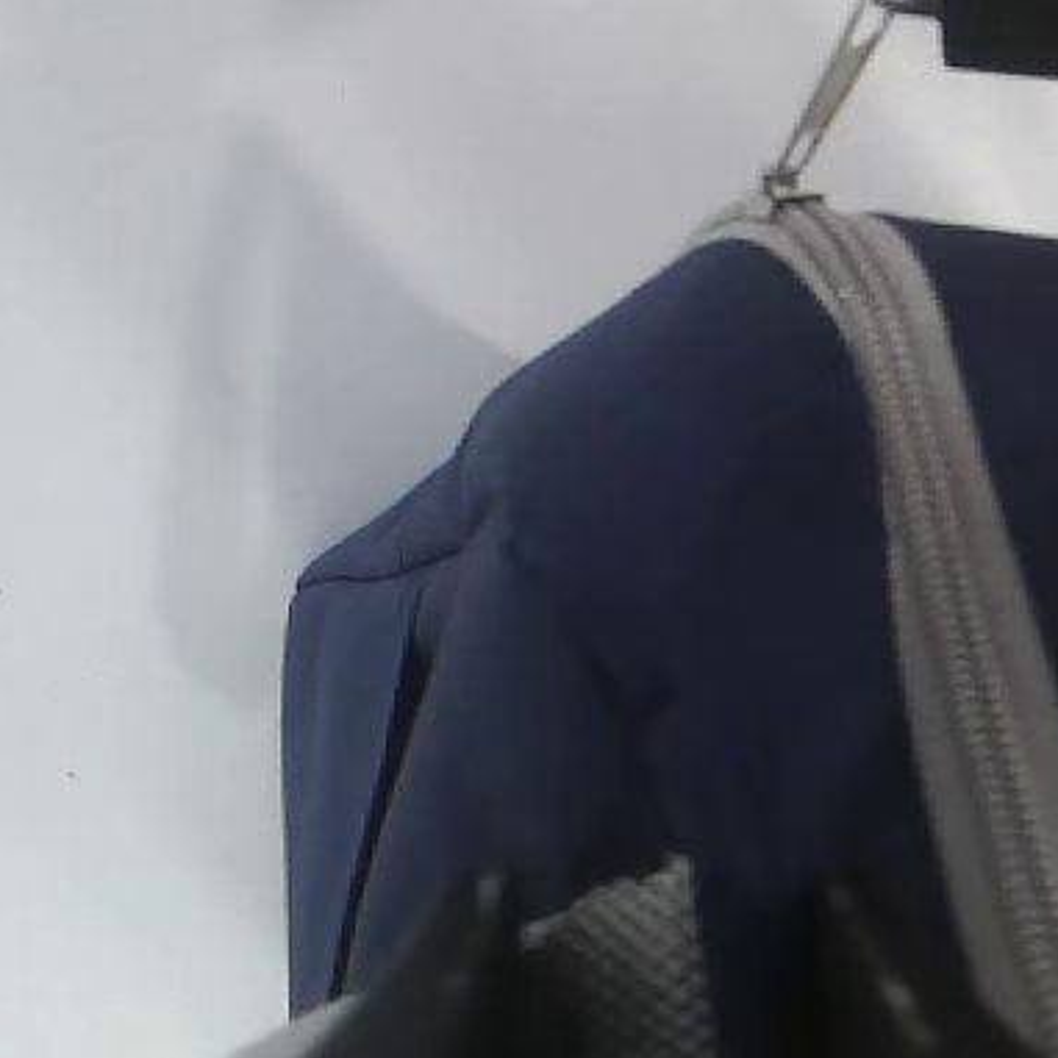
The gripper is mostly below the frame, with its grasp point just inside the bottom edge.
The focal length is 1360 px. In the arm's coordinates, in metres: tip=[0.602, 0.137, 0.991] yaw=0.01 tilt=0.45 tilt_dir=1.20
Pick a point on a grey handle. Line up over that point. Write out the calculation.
Grey handle: pixel (623, 1023)
Going straight down, the gripper lands at: (668, 1017)
Offset right in the image ≈ -0.008 m
Offset up in the image ≈ 0.005 m
Image right, in the arm's axes = (cos(yaw), sin(yaw)) = (cos(0.01), sin(0.01)) = (1.000, 0.010)
Image up, in the arm's axes = (-sin(yaw), cos(yaw)) = (-0.010, 1.000)
Move = offset right × image right + offset up × image up = -0.008 × (1.000, 0.010) + 0.005 × (-0.010, 1.000) = (-0.008, 0.005) m
Target = tip + move = (0.602, 0.137) + (-0.008, 0.005) = (0.594, 0.142) m
Length of the move = √((-0.008)² + 0.005²) = 0.009 m
Lined up before moving (within 0.02 m)? 0.009 < 0.02, so yes
